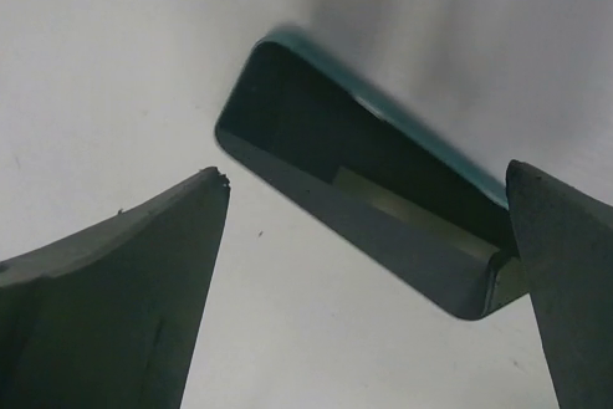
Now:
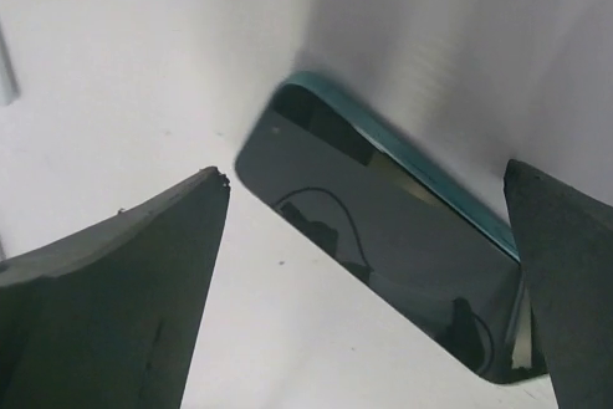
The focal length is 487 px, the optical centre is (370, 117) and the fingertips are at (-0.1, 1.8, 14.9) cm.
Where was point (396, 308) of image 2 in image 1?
[377, 262]
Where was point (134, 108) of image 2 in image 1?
[111, 91]
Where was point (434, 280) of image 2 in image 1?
[414, 227]
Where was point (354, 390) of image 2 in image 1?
[338, 363]
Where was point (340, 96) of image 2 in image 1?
[316, 52]
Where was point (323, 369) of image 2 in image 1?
[306, 345]
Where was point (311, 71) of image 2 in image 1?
[288, 31]
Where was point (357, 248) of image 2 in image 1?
[339, 204]
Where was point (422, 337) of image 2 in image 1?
[402, 288]
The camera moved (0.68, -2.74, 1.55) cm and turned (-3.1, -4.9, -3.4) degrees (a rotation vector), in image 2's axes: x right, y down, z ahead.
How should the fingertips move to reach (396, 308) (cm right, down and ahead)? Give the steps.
In image 1: (377, 262)
Lens distortion: small
Without the rotation = (377, 262) rotated by (3.1, 4.9, 3.4) degrees = (411, 236)
Shift in y = 236 - 308 = -72 px
Pixels from centre = 236 - 117 = 119 px
Depth = (focal length * move down - pixels from centre * move ahead) / shift = (487 * (-2.74) - 119 * 1.55) / (-72) = (-1334.38 - 184.45) / (-72) = -1518.83 / (-72) = 21.1 cm
Right of the camera = (x - centre x) * depth / focal length = (396 - 370) * 21.1 / 487 = 1.1 cm
Down from the camera = (y - centre y) * depth / focal length = (308 - 117) * 21.1 / 487 = 8.3 cm
From the fingertips = (right, down, depth) - fingertips = (1.1, 8.3, 21.1) - (-0.1, 1.8, 14.9) = (1.2, 6.5, 6.2) cm
If I closed now, would that point be between the fingertips? no
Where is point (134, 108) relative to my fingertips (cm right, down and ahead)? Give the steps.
In image 1: (111, 91)
Lens distortion: small
Without the rotation = (111, 91) rotated by (3.1, 4.9, 3.4) degrees = (164, 52)
Shift in y = 52 - 108 = -56 px
Pixels from centre = 52 - 117 = -65 px
Depth = (focal length * move down - pixels from centre * move ahead) / shift = (487 * (-2.74) - (-65) * 1.55) / (-56) = (-1334.38 - (-100.75)) / (-56) = -1233.63 / (-56) = 22.0 cm
Right of the camera = (x - centre x) * depth / focal length = (134 - 370) * 22.0 / 487 = -10.7 cm
Down from the camera = (y - centre y) * depth / focal length = (108 - 117) * 22.0 / 487 = -0.4 cm
From the fingertips = (right, down, depth) - fingertips = (-10.7, -0.4, 22.0) - (-0.1, 1.8, 14.9) = (-10.6, -2.2, 7.1) cm
If I closed now, would that point be between the fingertips? no
